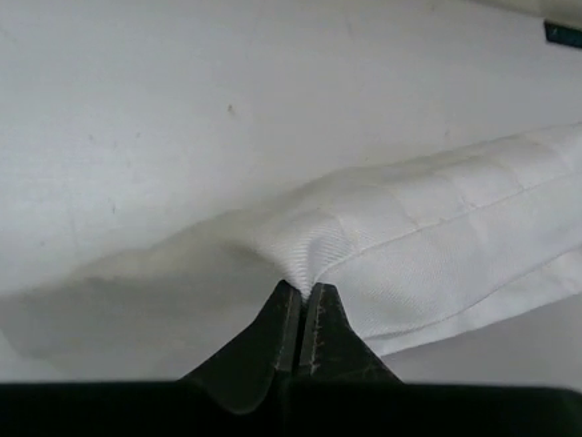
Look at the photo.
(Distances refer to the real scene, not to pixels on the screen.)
direct distance the spot at 168,288–the spot at 256,169: 13 centimeters.
the spot at 573,120 camera distance: 69 centimeters.
camera range to the spot at 310,343: 10 centimeters.
point-to-point distance the spot at 310,343–the spot at 573,120: 72 centimeters.
the spot at 256,169 distance from viewpoint: 48 centimeters.
